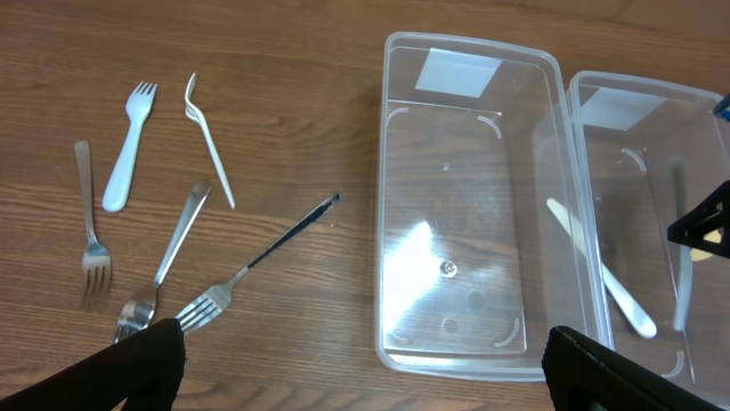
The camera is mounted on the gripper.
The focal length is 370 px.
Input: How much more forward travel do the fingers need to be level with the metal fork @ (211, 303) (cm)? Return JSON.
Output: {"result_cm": 20.3}
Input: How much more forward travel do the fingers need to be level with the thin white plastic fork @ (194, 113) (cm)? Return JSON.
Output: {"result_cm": 34.8}
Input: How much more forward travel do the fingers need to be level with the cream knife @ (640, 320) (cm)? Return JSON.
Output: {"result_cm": 23.3}
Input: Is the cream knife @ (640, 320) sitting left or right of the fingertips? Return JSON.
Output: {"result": "right"}
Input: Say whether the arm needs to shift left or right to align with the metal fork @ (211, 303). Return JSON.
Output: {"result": "left"}
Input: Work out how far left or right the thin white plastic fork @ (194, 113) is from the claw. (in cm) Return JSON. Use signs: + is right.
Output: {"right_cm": -19.4}
